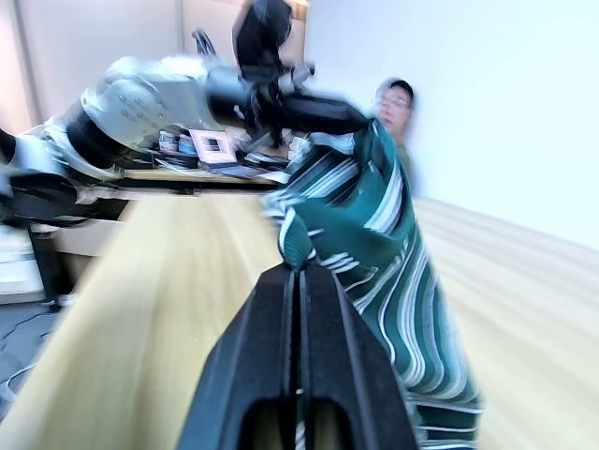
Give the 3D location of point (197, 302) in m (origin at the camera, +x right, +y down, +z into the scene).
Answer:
(-0.129, 0.077, 0.361)

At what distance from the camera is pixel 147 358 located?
0.271m

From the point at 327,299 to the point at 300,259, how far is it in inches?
0.87

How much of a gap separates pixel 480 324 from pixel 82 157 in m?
0.487

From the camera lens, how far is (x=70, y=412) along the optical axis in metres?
0.218

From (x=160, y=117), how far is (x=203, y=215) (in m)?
0.431

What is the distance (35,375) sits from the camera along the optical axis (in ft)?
0.810

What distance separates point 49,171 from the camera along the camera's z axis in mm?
283

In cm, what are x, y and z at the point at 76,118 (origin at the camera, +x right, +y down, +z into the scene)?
(-22.3, -12.3, 28.3)

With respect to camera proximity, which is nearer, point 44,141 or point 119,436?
point 119,436

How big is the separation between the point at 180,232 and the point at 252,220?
0.540 ft

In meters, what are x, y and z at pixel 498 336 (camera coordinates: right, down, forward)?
(0.230, 0.109, 0.329)

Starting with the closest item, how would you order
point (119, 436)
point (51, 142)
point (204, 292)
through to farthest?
point (119, 436) → point (51, 142) → point (204, 292)

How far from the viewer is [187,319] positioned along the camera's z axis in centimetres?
32.8

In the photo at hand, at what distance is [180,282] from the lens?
0.402 metres

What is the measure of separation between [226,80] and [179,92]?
0.047 meters

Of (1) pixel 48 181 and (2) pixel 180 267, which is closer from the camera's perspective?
(1) pixel 48 181

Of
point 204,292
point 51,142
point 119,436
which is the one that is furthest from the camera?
point 204,292

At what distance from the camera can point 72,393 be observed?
0.766 ft

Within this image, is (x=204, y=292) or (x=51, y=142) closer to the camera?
(x=51, y=142)

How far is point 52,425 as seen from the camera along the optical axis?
0.208m

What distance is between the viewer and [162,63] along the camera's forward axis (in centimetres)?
27.4

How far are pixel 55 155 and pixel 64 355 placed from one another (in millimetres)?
198
